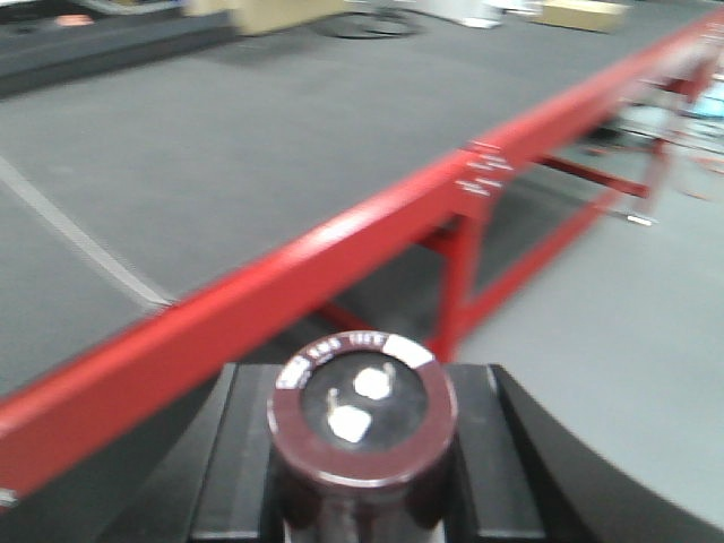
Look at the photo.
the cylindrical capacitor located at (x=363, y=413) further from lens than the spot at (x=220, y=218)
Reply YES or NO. NO
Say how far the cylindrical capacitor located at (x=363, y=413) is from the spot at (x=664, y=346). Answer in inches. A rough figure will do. 97
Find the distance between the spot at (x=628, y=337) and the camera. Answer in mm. 2262
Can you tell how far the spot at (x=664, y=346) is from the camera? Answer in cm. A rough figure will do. 223
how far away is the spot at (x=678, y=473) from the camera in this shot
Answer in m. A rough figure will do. 1.79
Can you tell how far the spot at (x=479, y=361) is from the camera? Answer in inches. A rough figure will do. 83
